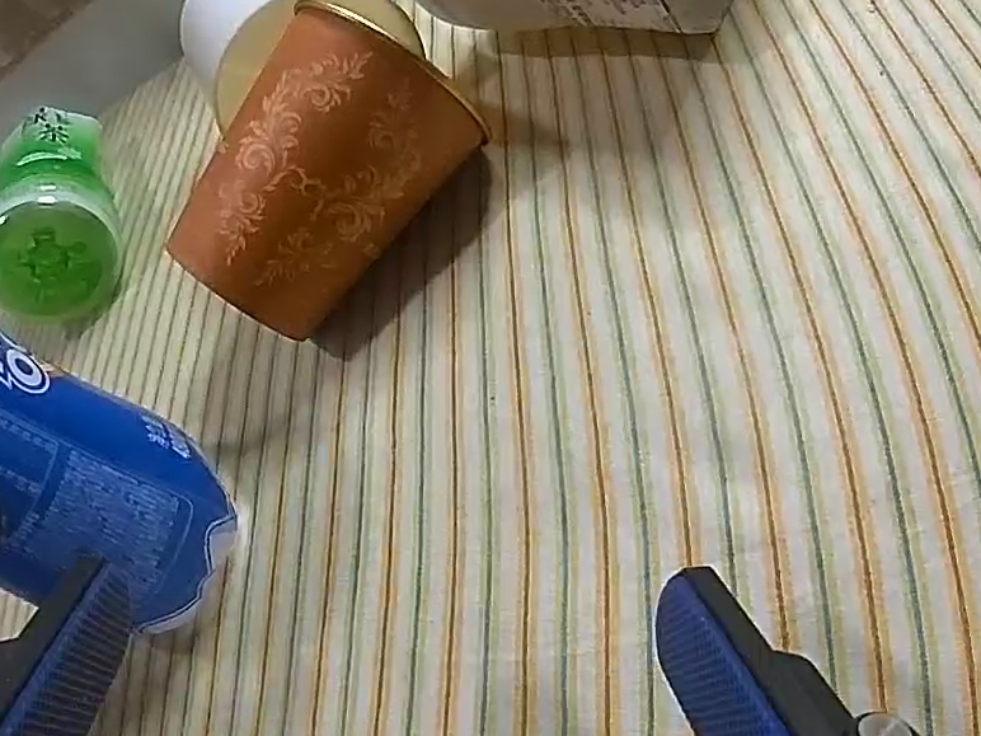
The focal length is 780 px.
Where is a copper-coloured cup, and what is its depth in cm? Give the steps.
Position in the image: (353, 130)
Opposite edges: (241, 309), (406, 49)
Span in pixels = sqrt((406 - 241)**2 + (309 - 49)**2) = 308 px
Real span ~ 8.4 cm
Depth = focal length * real span / span in pixels = 780 * 8.4 / 308 = 21.3 cm
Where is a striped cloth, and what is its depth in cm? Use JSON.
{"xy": [961, 296], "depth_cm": 13.9}
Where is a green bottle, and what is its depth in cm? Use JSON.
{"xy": [50, 251], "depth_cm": 30.8}
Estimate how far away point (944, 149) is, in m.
0.15
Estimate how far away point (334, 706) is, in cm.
18.0
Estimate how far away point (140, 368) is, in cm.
29.6
